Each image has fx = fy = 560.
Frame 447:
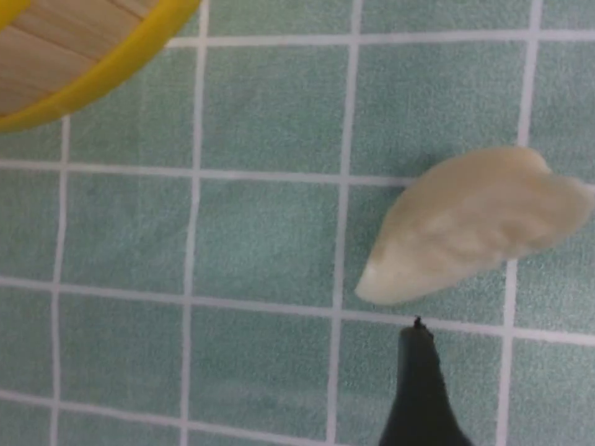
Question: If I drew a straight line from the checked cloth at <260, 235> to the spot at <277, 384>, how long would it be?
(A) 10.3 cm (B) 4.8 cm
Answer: B

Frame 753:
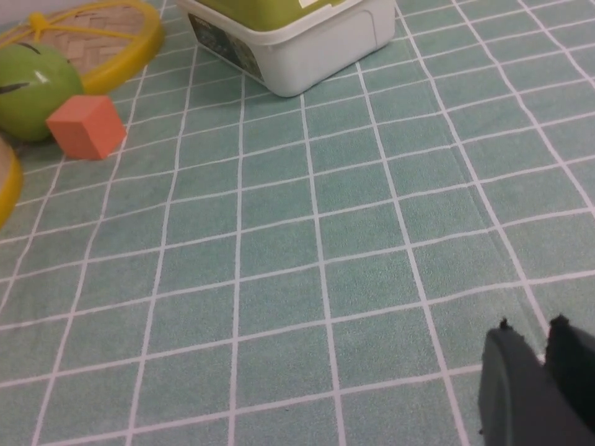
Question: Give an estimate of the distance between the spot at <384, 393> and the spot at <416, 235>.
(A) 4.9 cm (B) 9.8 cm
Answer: B

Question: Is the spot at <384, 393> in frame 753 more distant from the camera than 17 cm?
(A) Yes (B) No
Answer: A

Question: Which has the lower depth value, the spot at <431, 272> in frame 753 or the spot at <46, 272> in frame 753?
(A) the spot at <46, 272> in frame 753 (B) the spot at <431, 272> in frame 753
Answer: B

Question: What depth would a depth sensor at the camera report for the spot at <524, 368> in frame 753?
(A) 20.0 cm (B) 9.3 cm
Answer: B

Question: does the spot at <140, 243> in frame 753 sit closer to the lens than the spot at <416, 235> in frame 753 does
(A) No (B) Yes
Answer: A

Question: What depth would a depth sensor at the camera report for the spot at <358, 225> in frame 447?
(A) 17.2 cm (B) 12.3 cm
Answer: A

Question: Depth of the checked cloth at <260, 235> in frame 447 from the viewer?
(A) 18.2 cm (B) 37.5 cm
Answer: A

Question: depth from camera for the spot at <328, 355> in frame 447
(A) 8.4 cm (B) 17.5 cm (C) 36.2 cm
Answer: B

